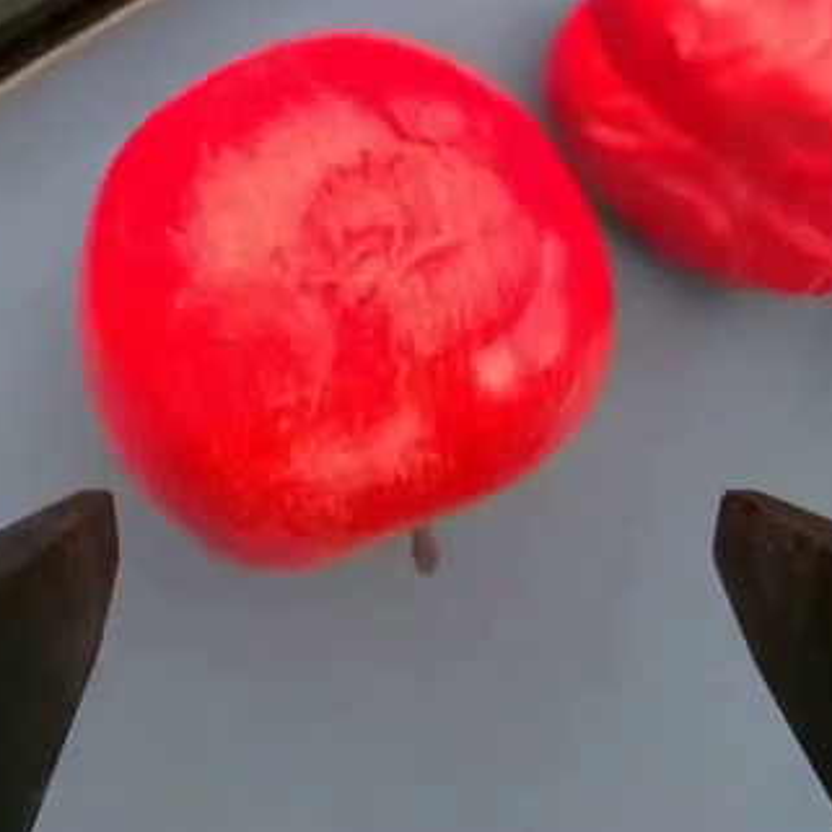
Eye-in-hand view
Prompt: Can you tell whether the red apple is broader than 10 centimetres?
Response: No

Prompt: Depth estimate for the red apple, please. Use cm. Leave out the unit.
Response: 10.3

